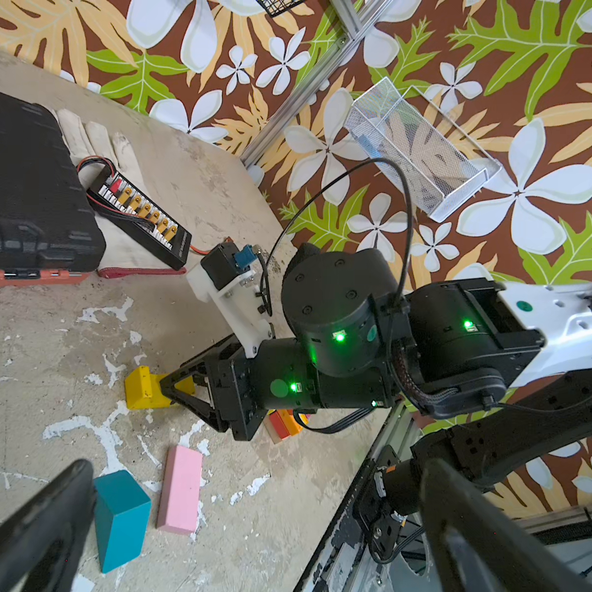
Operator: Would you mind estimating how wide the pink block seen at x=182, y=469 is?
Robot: 3.2 cm, roughly.
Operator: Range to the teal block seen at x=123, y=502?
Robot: About 24.0 cm.
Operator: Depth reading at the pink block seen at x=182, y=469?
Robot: The pink block seen at x=182, y=469 sits about 29.4 cm away.
